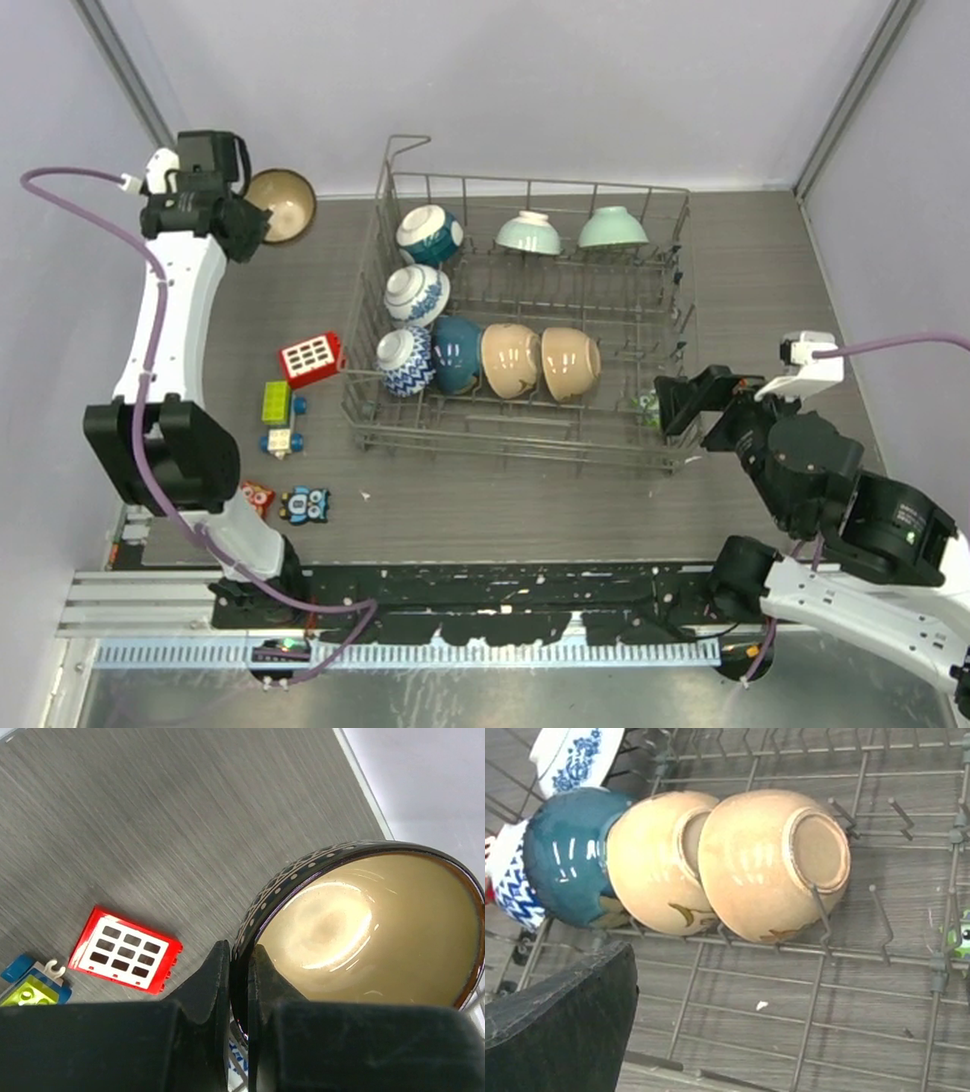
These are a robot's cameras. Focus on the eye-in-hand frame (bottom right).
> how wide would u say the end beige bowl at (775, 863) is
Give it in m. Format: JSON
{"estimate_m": 0.103}
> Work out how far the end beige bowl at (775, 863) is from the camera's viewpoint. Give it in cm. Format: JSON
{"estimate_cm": 36.5}
